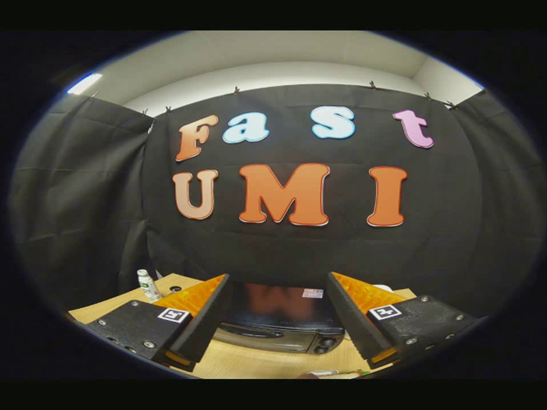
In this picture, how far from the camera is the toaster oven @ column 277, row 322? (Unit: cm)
33 centimeters

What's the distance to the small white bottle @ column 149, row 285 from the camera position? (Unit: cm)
51 centimeters

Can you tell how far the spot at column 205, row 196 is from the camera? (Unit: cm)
90 centimeters

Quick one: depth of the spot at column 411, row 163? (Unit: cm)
64 centimeters

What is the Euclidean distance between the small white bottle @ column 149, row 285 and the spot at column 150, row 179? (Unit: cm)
84 centimeters

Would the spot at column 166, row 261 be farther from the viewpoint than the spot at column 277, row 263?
yes

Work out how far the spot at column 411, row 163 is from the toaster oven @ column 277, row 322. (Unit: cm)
84 centimeters

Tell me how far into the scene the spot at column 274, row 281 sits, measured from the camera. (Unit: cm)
81 centimeters

